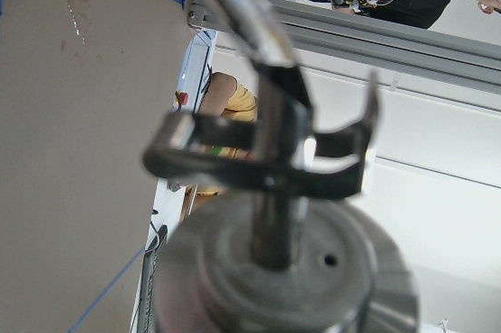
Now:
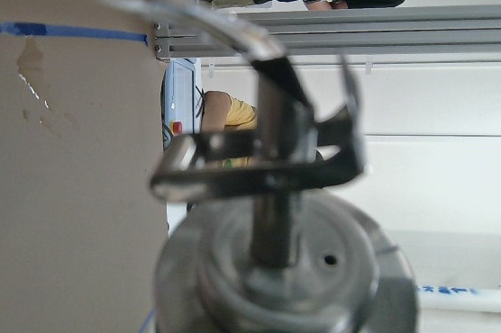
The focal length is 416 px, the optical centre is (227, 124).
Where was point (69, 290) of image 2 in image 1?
[60, 231]
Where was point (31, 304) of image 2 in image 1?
[24, 236]
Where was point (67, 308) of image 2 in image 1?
[54, 248]
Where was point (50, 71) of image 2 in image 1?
[95, 8]
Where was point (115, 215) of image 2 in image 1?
[116, 169]
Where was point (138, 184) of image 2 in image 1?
[142, 143]
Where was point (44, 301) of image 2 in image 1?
[36, 237]
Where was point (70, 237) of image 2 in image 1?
[73, 179]
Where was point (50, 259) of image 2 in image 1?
[50, 196]
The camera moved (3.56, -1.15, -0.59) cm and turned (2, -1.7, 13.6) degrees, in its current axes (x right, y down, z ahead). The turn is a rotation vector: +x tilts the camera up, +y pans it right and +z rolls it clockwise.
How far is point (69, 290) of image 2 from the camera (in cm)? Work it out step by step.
Same point in image 1: (60, 231)
Lens distortion: small
With the camera's turn undone = (60, 231) rotated by (-2, 1.7, -13.6) degrees = (104, 280)
Parallax in x = 104 - 69 = 35 px
Pixels from centre = 104 - 227 = -123 px
Depth = (focal length * move right - pixels from centre * move ahead) / parallax = (416 * 3.56 - (-123) * (-0.59)) / 35 = (1480.96 - 72.57) / 35 = 1408.39 / 35 = 40.2 cm
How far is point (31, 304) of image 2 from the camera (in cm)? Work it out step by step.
Same point in image 1: (24, 236)
Lens distortion: small
With the camera's turn undone = (24, 236) rotated by (-2, 1.7, -13.6) degrees = (70, 293)
Parallax in x = 70 - 31 = 39 px
Pixels from centre = 70 - 227 = -157 px
Depth = (focal length * move right - pixels from centre * move ahead) / parallax = (416 * 3.56 - (-157) * (-0.59)) / 39 = (1480.96 - 92.63) / 39 = 1388.33 / 39 = 35.6 cm
